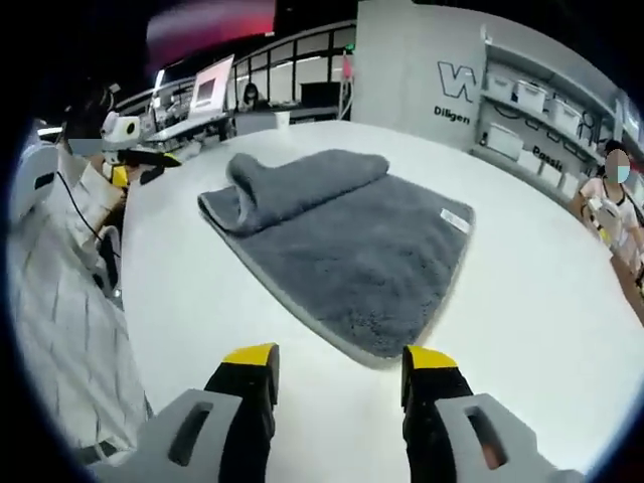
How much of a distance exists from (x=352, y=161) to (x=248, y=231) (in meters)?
0.277

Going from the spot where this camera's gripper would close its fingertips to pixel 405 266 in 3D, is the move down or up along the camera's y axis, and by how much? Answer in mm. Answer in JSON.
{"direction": "up", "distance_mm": 38}

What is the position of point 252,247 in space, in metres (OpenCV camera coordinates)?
(-0.097, -0.004, 0.239)

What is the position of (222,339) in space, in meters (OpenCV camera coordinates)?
(-0.097, 0.078, 0.156)

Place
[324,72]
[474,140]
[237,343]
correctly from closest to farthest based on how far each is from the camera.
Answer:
[237,343] → [474,140] → [324,72]

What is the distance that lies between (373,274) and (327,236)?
76mm

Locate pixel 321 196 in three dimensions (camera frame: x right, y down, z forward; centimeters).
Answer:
(-1.9, -8.0, 31.3)

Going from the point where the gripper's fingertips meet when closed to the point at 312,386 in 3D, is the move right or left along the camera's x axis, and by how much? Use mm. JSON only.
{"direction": "left", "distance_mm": 28}

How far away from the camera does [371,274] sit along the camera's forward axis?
214 millimetres

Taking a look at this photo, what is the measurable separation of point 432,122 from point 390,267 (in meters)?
2.735

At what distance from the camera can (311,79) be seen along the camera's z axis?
3255mm

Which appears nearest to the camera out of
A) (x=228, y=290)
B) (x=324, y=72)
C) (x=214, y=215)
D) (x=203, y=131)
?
(x=228, y=290)

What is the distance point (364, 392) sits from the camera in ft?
0.433

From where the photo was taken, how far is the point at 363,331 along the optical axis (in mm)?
166

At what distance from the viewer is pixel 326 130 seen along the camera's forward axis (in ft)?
2.762

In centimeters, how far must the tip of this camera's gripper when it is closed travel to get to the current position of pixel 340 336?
3.8

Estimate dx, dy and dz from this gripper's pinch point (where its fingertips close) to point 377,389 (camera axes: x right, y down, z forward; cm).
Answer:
(2.1, 5.0, 0.6)

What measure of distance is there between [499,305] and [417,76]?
9.457 ft

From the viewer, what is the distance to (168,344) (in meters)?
0.141

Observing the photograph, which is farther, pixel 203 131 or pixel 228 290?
pixel 203 131

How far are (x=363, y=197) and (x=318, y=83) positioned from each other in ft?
12.611

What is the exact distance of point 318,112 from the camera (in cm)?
235.8

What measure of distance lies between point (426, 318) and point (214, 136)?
97.8 cm

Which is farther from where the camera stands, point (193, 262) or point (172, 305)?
point (193, 262)

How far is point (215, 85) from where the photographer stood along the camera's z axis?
0.532 metres

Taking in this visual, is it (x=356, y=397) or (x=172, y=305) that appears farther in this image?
(x=172, y=305)

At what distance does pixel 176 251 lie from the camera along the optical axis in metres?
0.236
